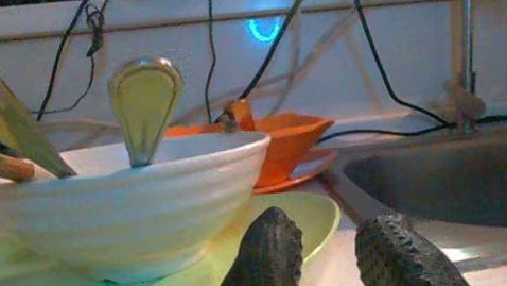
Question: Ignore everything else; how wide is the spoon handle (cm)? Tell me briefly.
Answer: roughly 3 centimeters

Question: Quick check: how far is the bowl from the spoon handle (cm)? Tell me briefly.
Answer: ~5 centimeters

